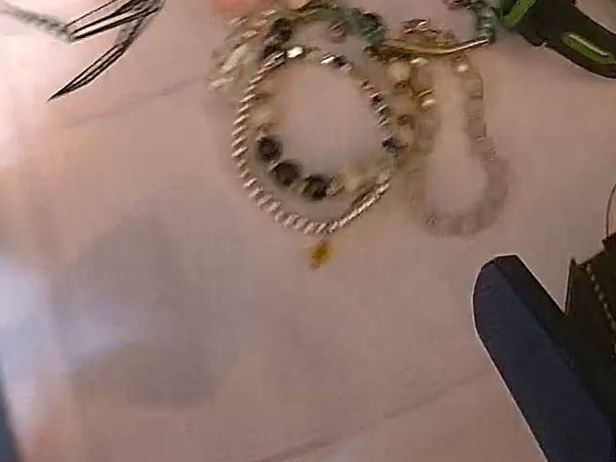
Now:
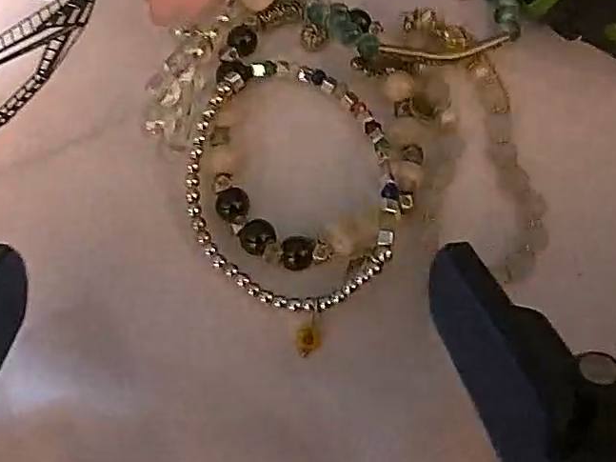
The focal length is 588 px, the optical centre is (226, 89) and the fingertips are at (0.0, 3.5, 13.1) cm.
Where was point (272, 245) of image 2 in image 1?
[296, 181]
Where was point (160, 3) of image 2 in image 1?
out of view
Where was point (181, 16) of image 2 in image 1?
[237, 8]
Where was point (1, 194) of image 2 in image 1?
[83, 136]
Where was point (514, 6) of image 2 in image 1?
[493, 17]
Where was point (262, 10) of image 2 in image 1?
[298, 9]
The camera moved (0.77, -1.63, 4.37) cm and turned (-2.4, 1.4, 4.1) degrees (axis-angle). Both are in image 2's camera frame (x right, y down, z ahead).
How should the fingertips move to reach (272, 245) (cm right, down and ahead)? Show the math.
In image 1: (296, 181)
Lens distortion: small
Corrected for the turn = (296, 181) rotated by (2.4, -1.4, -4.1) degrees = (287, 151)
Shift in y = 151 - 245 = -94 px
Pixels from centre = 151 - 89 = 62 px
Depth = (focal length × move down - pixels from centre × move ahead) / shift = (588 × (-1.63) - 62 × 4.37) / (-94) = (-958.44 - 270.94) / (-94) = -1229.38 / (-94) = 13.1 cm
Right of the camera = (x - centre x) × depth / focal length = (272 - 226) × 13.1 / 588 = 1.0 cm
Down from the camera = (y - centre y) × depth / focal length = (245 - 89) × 13.1 / 588 = 3.5 cm
From the fingertips = (right, down, depth) - fingertips = (1.0, 3.5, 13.1) - (0.0, 3.5, 13.1) = (1.0, 0.0, 0.0) cm
Would the fingertips close on that exact spot? yes
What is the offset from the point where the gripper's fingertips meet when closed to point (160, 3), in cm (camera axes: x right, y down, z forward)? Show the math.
In image 1: out of view, so can't triangulate
Estimated depth ≈ 16.1 cm
Right of the camera = (x - centre x) × depth / focal length = (160 - 226) × 16.1 / 588 = -1.8 cm
Down from the camera = (y - centre y) × depth / focal length = (3 - 89) × 16.1 / 588 = -2.4 cm
From the fingertips = (right, down, depth) - fingertips = (-1.8, -2.4, 16.1) - (0.0, 3.5, 13.1) = (-1.8, -5.9, 3.0) cm
Would the fingertips close on that exact spot? no
